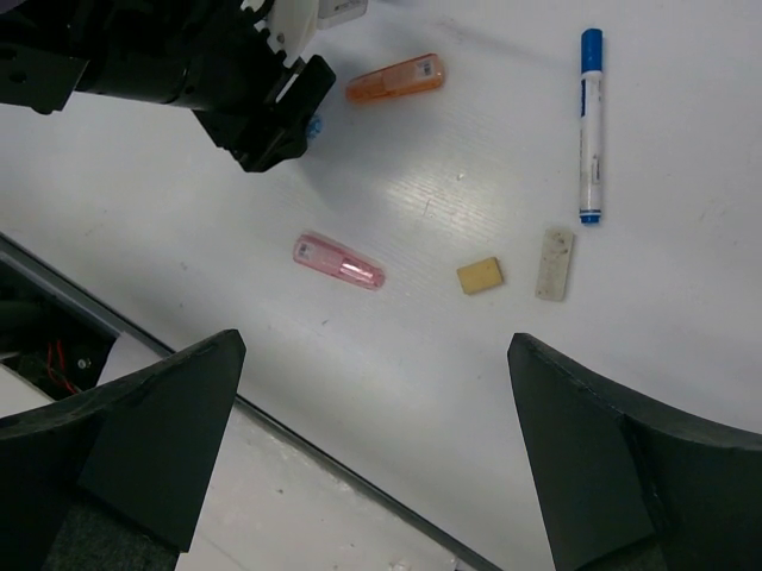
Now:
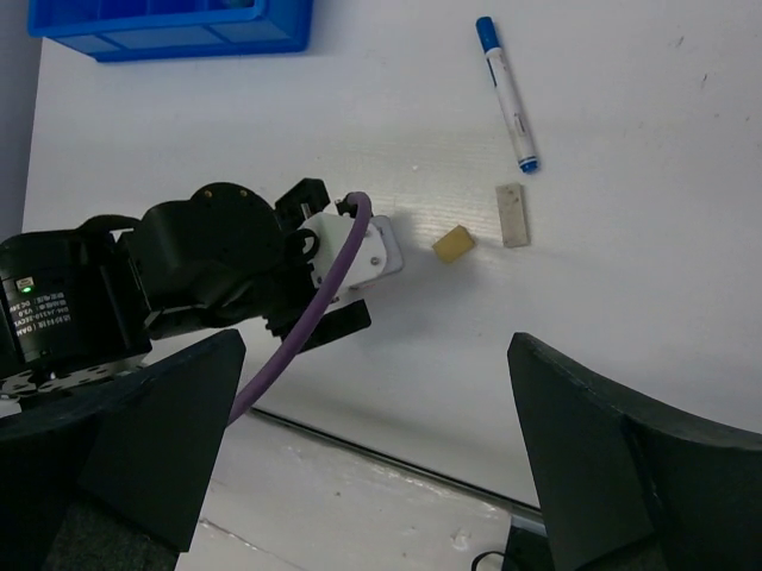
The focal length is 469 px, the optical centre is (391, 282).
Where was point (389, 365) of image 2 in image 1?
[371, 378]
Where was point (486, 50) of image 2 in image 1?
[585, 69]
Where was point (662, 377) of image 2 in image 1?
hidden
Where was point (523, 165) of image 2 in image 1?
[584, 216]
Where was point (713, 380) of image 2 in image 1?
hidden
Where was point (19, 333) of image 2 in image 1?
moved
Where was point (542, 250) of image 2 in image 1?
[575, 313]
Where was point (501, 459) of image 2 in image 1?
[463, 505]
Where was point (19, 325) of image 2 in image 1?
moved
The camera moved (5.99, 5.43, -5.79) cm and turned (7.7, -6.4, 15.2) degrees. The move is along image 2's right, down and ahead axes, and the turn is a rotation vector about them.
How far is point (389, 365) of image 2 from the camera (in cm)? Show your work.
In image 1: (371, 378)
Lens distortion: small
With the camera's turn undone = (371, 378) rotated by (-7.7, 6.4, -15.2) degrees = (459, 441)
Parallax in y = 441 - 365 = 76 px
Pixels from centre = 441 - 282 = 159 px
Depth = (focal length * move down - pixels from centre * move ahead) / parallax = (469 * 5.43 - 159 * (-5.79)) / 76 = (2546.67 - (-920.61)) / 76 = 3467.28 / 76 = 45.6 cm
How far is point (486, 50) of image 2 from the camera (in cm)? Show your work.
In image 1: (585, 69)
Lens distortion: small
With the camera's turn undone = (585, 69) rotated by (-7.7, 6.4, -15.2) degrees = (580, 84)
Parallax in x = 580 - 486 = 94 px
Pixels from centre = 580 - 391 = 189 px
Depth = (focal length * move right - pixels from centre * move ahead) / parallax = (469 * 5.99 - 189 * (-5.79)) / 94 = (2809.31 - (-1094.31)) / 94 = 3903.62 / 94 = 41.5 cm
